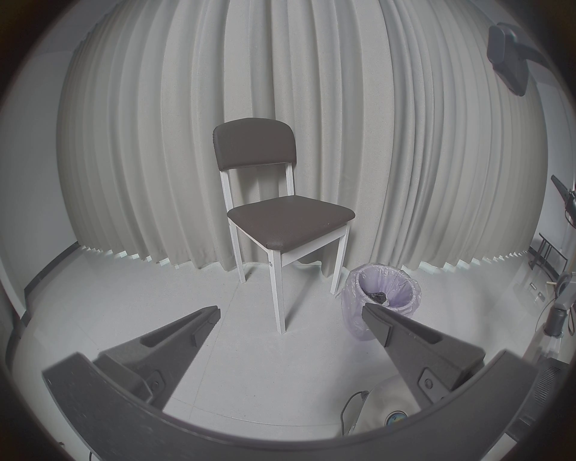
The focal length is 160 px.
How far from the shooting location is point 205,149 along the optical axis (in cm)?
60.8

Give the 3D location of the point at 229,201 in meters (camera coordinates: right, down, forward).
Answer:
(-0.242, -0.124, 0.635)

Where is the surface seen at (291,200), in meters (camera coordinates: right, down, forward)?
(0.020, -0.135, 0.683)

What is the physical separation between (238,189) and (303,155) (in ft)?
1.206

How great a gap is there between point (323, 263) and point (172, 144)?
99.9 centimetres

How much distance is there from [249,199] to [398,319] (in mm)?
799

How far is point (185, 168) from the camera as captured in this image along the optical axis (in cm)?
67.3

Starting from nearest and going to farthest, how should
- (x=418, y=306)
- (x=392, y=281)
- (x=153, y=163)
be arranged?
(x=418, y=306)
(x=392, y=281)
(x=153, y=163)

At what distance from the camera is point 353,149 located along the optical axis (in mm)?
587

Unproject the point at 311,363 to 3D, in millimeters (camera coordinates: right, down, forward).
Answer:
(90, 475, 452)

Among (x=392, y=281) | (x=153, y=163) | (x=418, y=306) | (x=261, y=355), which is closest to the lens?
(x=418, y=306)

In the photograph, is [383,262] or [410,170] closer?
[410,170]

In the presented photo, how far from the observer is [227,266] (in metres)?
0.905

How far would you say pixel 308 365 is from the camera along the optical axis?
44.6 centimetres

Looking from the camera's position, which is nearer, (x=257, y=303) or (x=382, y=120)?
(x=382, y=120)

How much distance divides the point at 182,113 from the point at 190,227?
607 mm

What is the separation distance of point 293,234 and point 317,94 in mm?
627

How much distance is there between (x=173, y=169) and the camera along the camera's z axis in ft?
2.140

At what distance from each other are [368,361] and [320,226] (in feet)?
1.765

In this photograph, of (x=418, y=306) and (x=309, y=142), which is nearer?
(x=418, y=306)

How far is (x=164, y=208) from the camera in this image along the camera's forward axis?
0.770 metres

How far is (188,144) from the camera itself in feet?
2.042

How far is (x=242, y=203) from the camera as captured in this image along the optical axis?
0.808 metres
